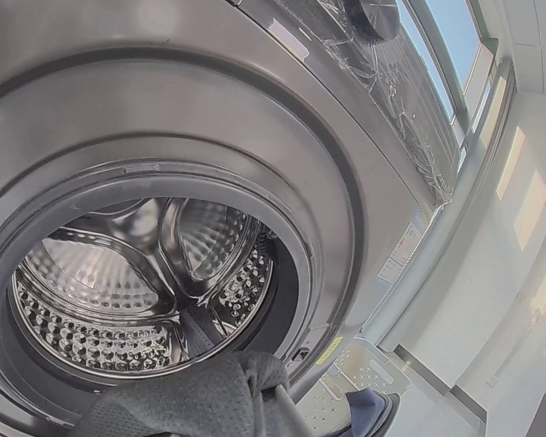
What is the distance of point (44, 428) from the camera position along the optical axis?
0.534 feet

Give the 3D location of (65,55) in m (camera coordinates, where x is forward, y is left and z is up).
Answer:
(0.098, 0.105, 0.089)

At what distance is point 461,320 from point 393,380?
150.0 cm

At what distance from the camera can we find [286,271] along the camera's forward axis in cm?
28.4

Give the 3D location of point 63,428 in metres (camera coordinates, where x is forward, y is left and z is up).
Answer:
(0.176, 0.222, -0.233)

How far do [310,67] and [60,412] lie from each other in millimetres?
391

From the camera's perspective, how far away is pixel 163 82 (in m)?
0.136

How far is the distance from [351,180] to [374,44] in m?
0.120

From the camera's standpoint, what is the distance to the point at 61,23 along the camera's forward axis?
0.089 meters

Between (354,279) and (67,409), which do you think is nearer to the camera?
(67,409)

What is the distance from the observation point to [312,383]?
1.266 ft

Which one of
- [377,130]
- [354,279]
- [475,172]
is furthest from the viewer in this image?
[475,172]

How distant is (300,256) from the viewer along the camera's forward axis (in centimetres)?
24.6

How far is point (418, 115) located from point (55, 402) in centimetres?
47.8

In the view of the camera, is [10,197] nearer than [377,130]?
Yes

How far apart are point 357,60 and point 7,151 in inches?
9.75

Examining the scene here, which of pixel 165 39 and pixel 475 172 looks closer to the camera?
pixel 165 39

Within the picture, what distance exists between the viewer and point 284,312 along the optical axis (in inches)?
11.68

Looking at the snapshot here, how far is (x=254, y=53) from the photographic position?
0.150 meters

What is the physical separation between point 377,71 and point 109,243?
47.3 cm

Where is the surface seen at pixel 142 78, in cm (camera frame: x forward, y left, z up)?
(12.9, 7.3, 8.2)

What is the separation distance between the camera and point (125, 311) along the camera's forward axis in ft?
1.520

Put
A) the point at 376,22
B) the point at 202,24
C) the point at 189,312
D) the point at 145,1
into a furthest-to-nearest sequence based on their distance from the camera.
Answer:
1. the point at 189,312
2. the point at 376,22
3. the point at 202,24
4. the point at 145,1
